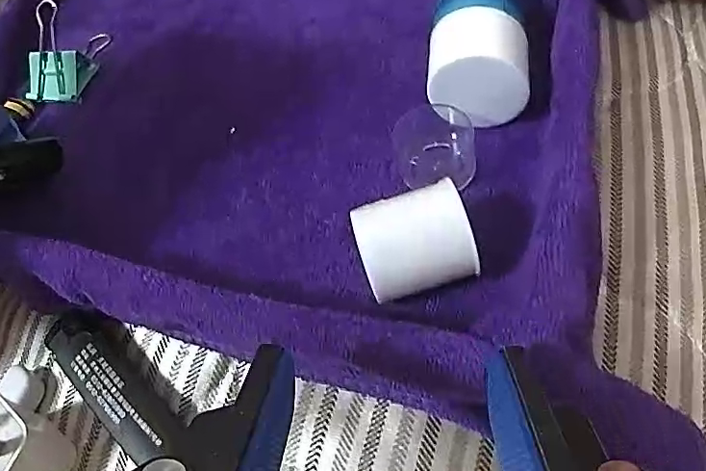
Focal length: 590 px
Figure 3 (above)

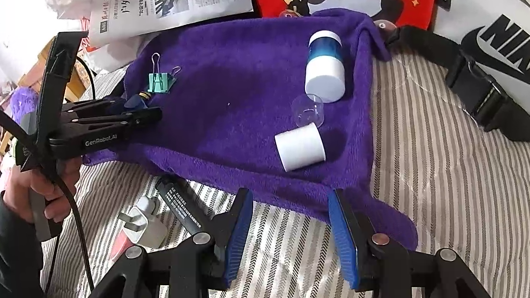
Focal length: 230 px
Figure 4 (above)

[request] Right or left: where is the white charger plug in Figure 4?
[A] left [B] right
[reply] [A]
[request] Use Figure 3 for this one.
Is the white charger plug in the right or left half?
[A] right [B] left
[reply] [B]
